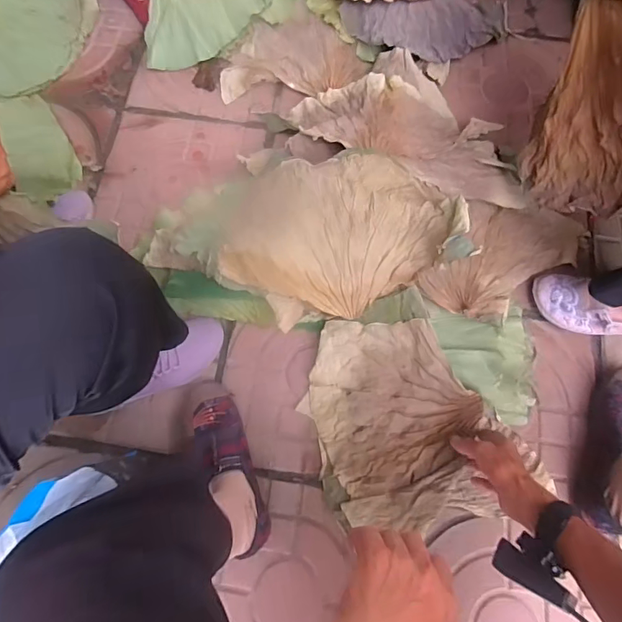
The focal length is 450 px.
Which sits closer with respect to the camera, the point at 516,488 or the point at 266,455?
the point at 516,488

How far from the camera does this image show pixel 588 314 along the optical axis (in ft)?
2.351

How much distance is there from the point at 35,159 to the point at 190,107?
301 mm

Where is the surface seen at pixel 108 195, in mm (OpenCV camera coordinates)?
(-375, -217, 814)

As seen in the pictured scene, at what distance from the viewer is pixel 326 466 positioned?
2.309 feet

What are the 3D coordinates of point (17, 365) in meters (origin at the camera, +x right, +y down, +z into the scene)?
(-0.203, 0.036, 0.317)

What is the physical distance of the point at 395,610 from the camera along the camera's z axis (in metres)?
0.303

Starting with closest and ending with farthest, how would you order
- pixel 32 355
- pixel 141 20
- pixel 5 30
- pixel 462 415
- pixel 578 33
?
pixel 32 355
pixel 578 33
pixel 462 415
pixel 5 30
pixel 141 20

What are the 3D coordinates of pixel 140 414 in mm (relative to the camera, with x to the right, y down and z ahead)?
(-267, 159, 727)

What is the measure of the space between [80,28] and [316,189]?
2.194ft

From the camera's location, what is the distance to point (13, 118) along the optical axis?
800 mm

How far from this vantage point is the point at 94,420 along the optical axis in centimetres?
73.1

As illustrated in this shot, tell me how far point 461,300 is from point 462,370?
0.109 m

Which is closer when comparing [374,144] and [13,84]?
[374,144]

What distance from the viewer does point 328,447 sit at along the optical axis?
708 mm

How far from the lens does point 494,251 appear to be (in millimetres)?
751

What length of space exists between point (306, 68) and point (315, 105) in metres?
0.101

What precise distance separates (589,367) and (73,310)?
76.5 cm

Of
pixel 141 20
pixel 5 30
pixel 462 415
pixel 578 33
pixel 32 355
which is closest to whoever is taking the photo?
pixel 32 355

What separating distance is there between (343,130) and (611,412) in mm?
602

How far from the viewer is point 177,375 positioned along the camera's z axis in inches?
27.68

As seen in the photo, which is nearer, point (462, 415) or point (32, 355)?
point (32, 355)

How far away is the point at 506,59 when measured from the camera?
0.873 m
